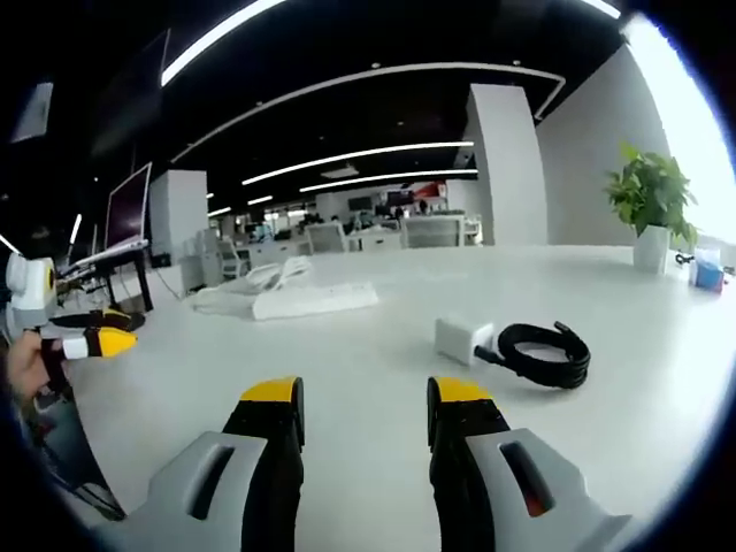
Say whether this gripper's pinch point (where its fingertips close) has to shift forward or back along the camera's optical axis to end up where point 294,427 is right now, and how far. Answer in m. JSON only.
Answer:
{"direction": "back", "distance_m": 0.056}

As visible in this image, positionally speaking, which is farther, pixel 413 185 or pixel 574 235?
pixel 413 185

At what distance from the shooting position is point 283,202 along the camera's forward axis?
5.058 m

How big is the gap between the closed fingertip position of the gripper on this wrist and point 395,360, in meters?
0.116

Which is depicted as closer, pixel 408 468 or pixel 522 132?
pixel 408 468

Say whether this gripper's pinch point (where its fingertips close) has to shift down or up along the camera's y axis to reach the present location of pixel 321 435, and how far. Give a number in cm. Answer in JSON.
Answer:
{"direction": "down", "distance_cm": 5.6}

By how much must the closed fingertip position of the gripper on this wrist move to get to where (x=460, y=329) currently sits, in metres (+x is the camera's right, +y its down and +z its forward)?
(0.074, -0.006, 0.079)

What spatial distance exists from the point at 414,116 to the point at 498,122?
149.4cm

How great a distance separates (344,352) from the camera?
0.264 m

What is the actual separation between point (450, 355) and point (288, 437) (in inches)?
7.67

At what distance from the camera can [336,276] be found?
0.646 metres

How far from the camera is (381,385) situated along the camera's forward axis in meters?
0.200

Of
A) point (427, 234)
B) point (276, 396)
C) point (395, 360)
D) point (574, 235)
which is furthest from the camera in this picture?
point (574, 235)

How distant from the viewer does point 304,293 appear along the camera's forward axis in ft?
1.303

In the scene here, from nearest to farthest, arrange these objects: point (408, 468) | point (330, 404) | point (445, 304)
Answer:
point (408, 468) < point (330, 404) < point (445, 304)

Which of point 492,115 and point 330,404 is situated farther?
point 492,115

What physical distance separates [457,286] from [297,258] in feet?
1.541

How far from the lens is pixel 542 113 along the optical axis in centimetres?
211.7

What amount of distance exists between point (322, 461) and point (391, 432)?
51 mm

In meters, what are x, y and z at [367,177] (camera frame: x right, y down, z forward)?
(0.026, -2.167, 5.105)

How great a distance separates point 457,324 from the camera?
0.212m

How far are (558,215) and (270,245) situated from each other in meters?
3.842

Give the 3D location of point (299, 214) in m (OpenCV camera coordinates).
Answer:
(-1.453, -1.333, 5.077)

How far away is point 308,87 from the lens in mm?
2292

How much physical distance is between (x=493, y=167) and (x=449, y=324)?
286.6 centimetres

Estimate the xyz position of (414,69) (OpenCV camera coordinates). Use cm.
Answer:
(55.2, -235.7, 200.7)

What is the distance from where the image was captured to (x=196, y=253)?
12.502ft
